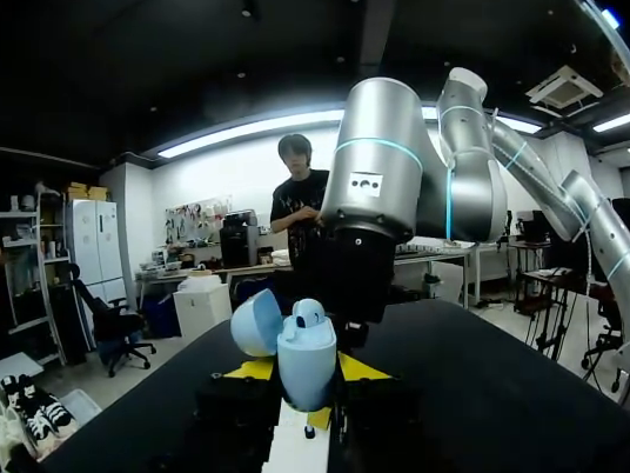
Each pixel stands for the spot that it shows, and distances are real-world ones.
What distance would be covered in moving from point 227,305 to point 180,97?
302.0cm

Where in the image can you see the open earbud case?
(306, 344)

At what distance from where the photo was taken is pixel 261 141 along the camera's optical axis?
10.861 ft

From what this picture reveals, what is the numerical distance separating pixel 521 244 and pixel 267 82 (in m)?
3.565

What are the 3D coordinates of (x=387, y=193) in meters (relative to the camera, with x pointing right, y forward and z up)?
(0.061, 0.202, 0.037)

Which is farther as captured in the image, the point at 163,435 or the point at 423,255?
the point at 423,255

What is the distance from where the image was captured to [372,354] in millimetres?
395

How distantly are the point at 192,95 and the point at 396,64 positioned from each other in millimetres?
2863

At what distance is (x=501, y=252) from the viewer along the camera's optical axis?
9.670ft

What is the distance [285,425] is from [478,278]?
3055 millimetres

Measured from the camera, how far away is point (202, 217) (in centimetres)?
329.3

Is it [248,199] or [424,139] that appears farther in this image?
[248,199]

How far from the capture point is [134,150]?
2939 millimetres

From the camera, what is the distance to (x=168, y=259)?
3210 mm

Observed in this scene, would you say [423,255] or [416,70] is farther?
[416,70]

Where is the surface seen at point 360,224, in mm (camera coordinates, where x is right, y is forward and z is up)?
(39, 212, 11)

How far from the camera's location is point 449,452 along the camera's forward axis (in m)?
0.143

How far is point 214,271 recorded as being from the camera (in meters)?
2.640
